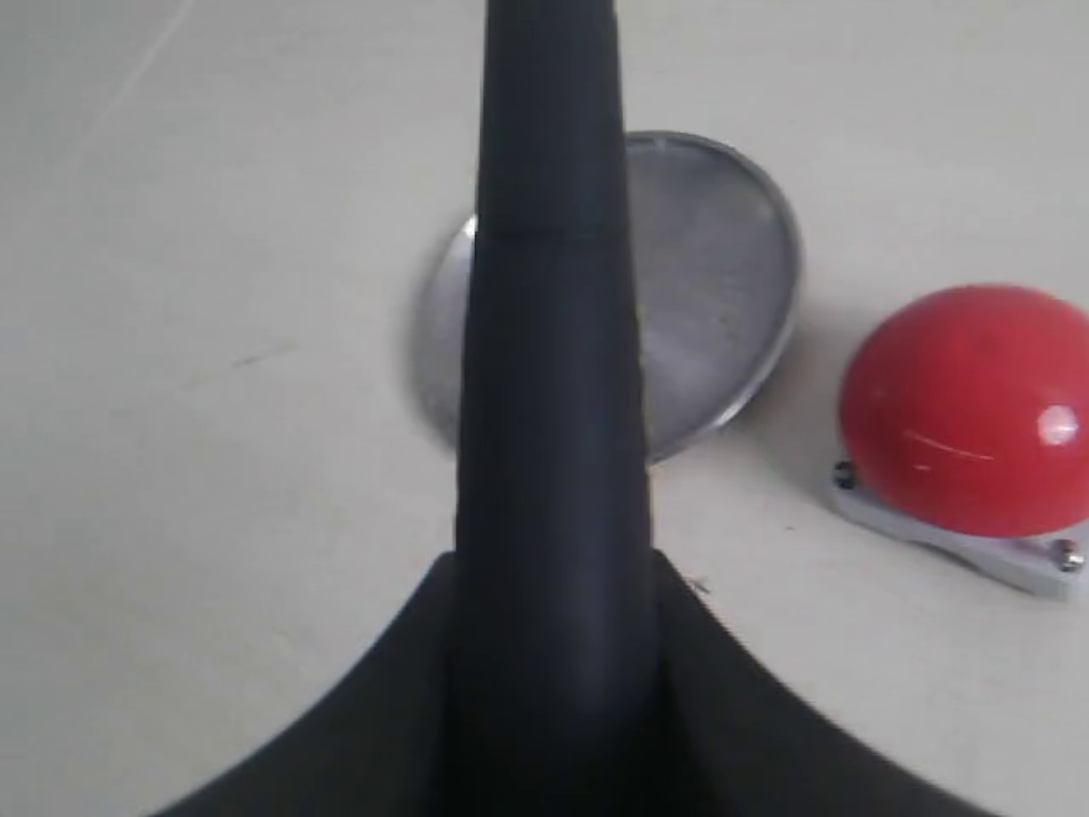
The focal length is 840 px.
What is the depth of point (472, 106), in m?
0.566
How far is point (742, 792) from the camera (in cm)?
6.2
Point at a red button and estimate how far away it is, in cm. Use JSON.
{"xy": [965, 392], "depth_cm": 26.5}
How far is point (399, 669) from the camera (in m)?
0.082
